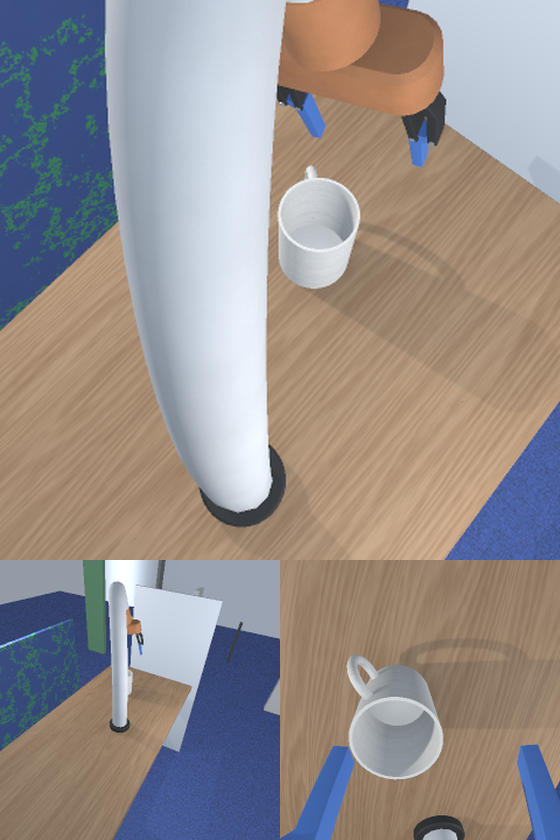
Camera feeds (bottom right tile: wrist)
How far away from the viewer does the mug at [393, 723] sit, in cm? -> About 34.0 centimetres from the camera.
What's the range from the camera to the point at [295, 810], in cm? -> About 39.2 centimetres from the camera.
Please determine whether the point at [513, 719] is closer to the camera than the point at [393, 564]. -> no
